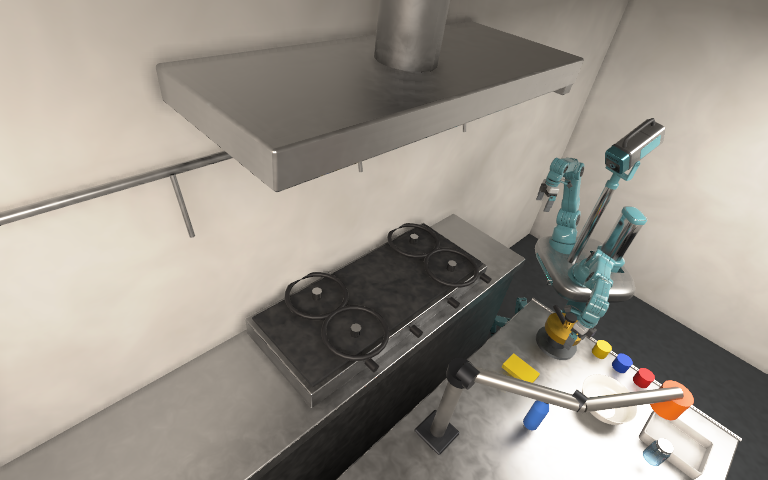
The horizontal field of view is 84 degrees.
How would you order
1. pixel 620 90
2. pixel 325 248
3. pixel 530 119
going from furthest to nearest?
pixel 620 90
pixel 530 119
pixel 325 248

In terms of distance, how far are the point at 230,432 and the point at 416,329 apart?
0.83 metres

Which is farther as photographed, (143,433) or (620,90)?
(620,90)

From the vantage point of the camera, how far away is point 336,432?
1.83 metres

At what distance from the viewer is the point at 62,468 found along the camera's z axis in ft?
4.51

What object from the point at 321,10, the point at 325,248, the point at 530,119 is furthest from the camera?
the point at 530,119

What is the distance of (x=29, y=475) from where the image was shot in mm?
1349

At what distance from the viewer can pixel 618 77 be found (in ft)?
10.32

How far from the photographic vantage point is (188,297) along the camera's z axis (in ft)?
5.05

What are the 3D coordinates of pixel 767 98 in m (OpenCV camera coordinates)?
(2.342, -0.864, 2.613)

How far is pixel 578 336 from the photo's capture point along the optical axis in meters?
1.76

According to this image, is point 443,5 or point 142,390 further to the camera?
point 142,390

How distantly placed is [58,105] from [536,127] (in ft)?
8.91

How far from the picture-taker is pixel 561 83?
1.57 meters

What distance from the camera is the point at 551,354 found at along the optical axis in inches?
78.30

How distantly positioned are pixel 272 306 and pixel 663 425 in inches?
67.55

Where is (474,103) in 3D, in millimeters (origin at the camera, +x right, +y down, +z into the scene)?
(257, -387, 1213)

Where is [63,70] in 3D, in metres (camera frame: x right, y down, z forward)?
(-0.703, -0.372, 0.938)

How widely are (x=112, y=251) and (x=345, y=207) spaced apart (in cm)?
92.7

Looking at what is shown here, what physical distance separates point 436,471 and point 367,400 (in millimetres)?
457

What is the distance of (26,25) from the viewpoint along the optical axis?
0.86 metres

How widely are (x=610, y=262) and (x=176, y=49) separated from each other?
2.04m

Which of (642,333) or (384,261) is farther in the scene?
(642,333)
